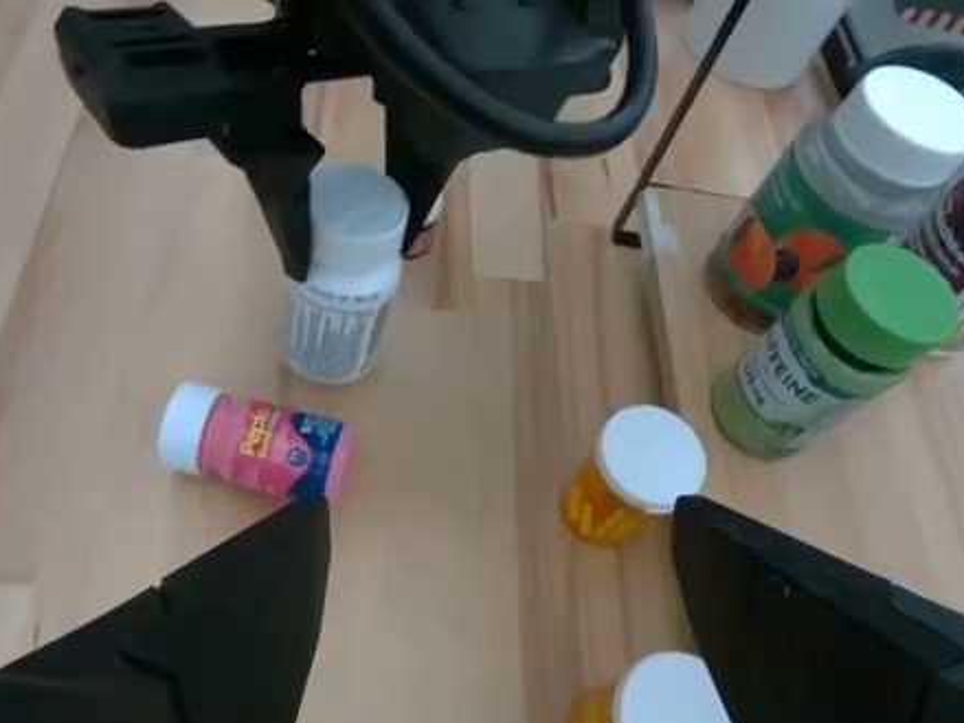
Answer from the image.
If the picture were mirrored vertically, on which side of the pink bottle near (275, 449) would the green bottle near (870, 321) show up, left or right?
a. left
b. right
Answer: b
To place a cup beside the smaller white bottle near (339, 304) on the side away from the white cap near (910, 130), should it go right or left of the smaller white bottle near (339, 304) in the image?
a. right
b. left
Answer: b
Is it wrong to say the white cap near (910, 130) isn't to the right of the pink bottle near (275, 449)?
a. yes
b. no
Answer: a
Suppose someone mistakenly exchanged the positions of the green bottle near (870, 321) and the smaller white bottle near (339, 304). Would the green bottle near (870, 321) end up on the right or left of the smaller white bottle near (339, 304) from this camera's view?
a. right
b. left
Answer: b
